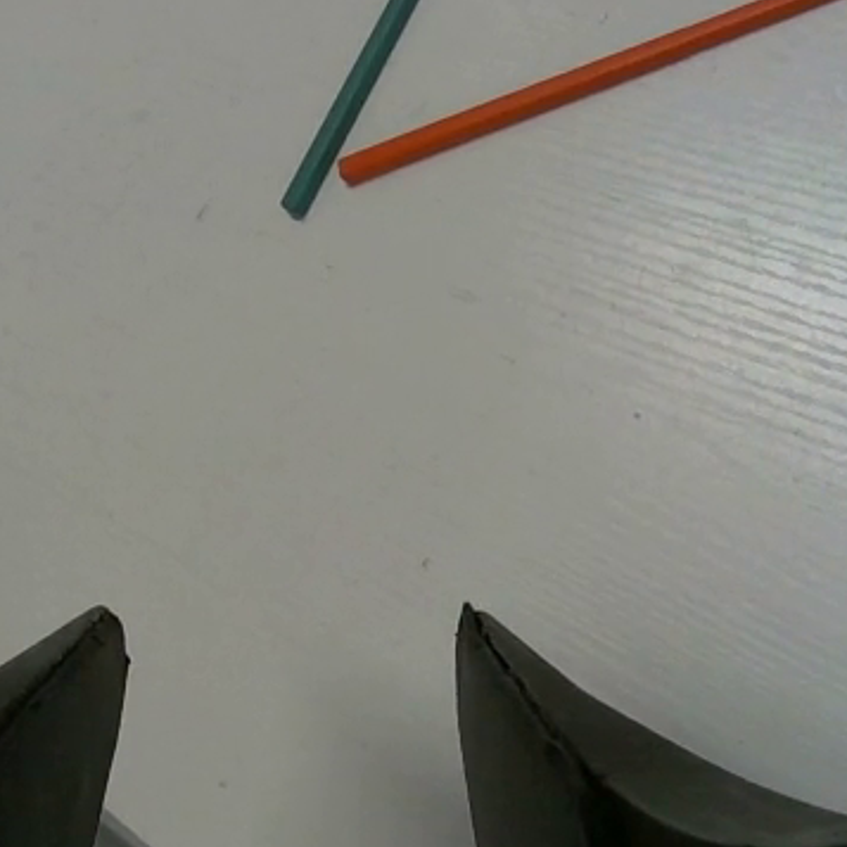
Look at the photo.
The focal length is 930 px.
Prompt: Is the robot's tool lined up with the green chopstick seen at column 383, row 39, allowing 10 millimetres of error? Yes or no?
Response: No

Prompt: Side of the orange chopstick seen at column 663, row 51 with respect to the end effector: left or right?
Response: Right

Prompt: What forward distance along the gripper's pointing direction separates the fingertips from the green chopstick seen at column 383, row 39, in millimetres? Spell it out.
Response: Two hundred ten millimetres

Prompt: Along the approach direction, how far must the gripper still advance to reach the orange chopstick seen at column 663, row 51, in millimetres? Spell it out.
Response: One hundred sixty-seven millimetres

